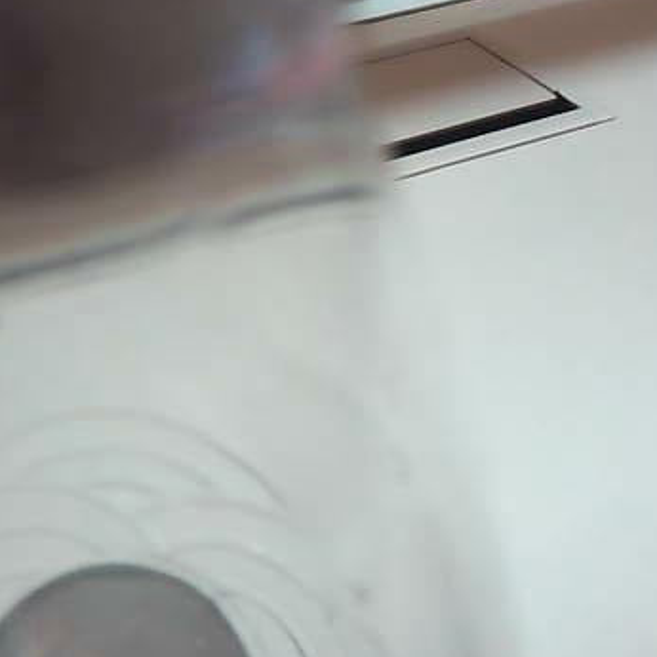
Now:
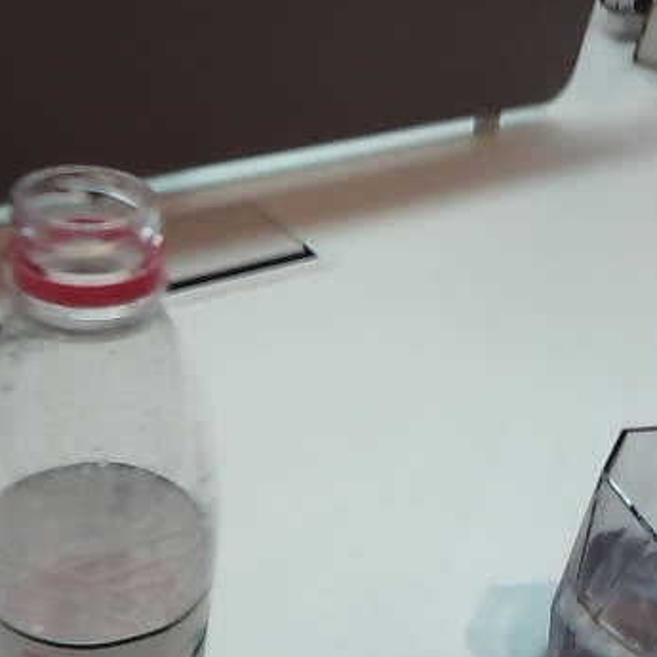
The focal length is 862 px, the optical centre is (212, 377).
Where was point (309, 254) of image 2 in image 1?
[568, 108]
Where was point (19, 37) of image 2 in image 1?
out of view
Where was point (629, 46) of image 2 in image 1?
out of view
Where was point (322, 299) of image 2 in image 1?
[595, 179]
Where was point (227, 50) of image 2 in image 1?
out of view
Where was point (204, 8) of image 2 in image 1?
out of view
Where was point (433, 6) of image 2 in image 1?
out of view
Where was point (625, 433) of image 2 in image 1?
out of view
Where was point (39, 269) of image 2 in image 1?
moved
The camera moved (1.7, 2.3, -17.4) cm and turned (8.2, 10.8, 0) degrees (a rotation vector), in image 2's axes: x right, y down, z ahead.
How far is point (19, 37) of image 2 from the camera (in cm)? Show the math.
Match in image 1: out of view, so can't triangulate
Depth ≈ 53.8 cm
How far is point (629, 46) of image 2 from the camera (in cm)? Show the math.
Match in image 1: out of view, so can't triangulate
Depth ≈ 119.4 cm
